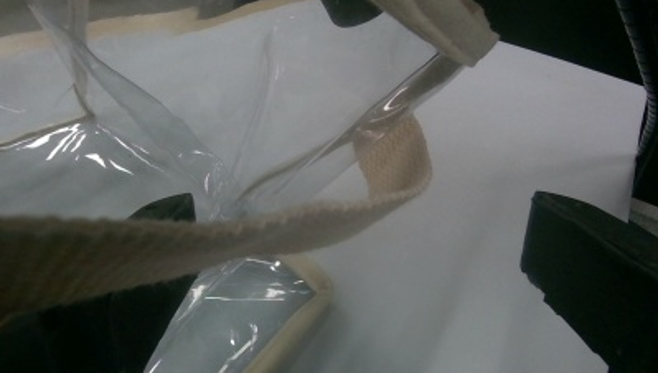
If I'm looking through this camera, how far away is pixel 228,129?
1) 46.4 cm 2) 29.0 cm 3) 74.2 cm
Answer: 2
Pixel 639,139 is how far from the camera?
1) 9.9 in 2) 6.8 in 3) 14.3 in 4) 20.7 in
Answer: 3
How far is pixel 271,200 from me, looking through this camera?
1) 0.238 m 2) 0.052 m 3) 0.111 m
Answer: 1
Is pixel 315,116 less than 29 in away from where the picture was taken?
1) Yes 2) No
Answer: 1
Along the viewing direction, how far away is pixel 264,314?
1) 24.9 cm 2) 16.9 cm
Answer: 2
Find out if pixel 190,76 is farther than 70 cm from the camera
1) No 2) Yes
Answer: 1
